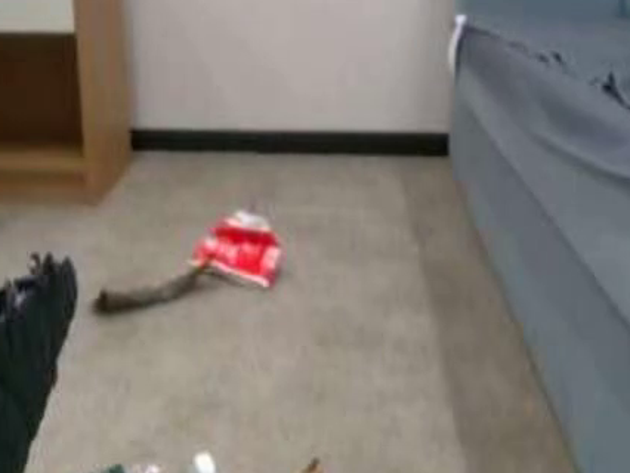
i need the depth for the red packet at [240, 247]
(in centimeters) Looks like 125.3 cm.
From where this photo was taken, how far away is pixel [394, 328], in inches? Depth: 43.0 in.
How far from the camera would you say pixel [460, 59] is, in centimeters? I'd estimate 145.2 cm.
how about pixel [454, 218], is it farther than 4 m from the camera No
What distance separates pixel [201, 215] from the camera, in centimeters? Around 150.2 cm.
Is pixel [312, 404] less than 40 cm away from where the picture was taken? No
